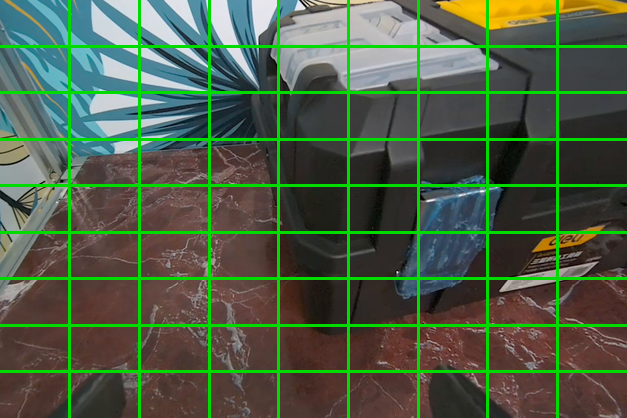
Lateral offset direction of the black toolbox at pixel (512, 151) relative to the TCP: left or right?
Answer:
right
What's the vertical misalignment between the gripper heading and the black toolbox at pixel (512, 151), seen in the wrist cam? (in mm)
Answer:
up by 35
